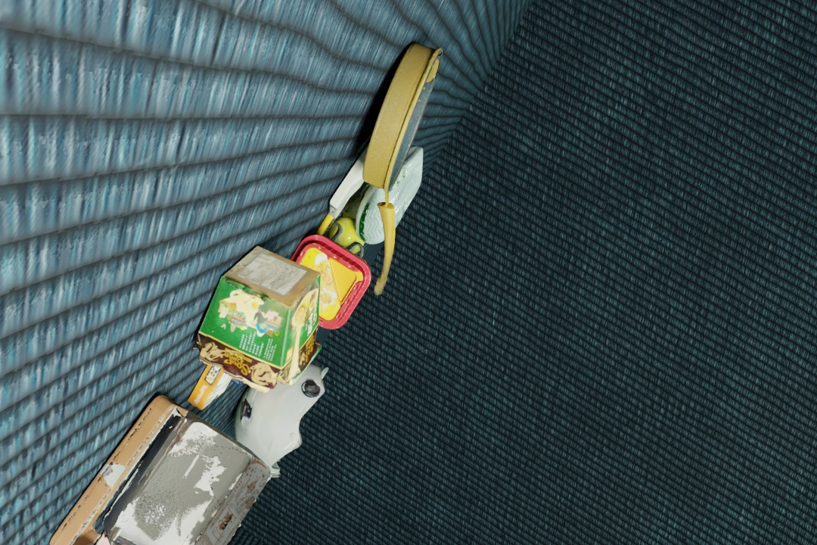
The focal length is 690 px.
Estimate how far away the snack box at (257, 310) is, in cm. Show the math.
Edge pixels: (295, 262), (242, 382)
Actual span across the view ≈ 13.7 cm
Apparent span = √((295 − 242)² + (382 − 262)²) = 131 px
Depth = focal length × actual span / apparent span = 690 × 13.7 / 131 = 72.2 cm
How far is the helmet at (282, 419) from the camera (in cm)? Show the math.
Edge pixels: (321, 367), (272, 477)
Actual span across the view ≈ 25.3 cm
Apparent span = √((321 − 272)² + (477 − 367)²) = 120 px
Depth = focal length × actual span / apparent span = 690 × 25.3 / 120 = 145.5 cm
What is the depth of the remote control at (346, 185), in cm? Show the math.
Edge pixels: (366, 151), (328, 208)
Actual span across the view ≈ 10.2 cm
Apparent span = √((366 − 328)² + (208 − 151)²) = 69 px
Depth = focal length × actual span / apparent span = 690 × 10.2 / 69 = 102.0 cm
